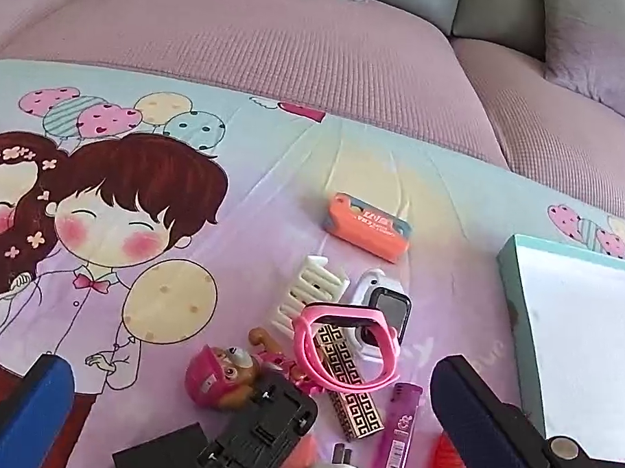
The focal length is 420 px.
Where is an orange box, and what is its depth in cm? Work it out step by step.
Pixel: (369, 227)
Endpoints: (327, 209), (408, 247)
Span in pixels = sqrt((408 - 327)^2 + (247 - 209)^2) = 89 px
Real span ≈ 6.9 cm
Depth = focal length * real span / span in pixels = 420 * 6.9 / 89 = 32.6 cm
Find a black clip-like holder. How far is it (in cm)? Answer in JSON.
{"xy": [256, 436], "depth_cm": 18.9}
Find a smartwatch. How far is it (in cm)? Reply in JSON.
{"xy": [385, 303], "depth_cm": 24.7}
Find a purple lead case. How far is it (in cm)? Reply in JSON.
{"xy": [400, 442], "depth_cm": 22.3}
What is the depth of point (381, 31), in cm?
63.3
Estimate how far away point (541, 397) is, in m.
0.221
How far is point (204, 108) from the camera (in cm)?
40.9
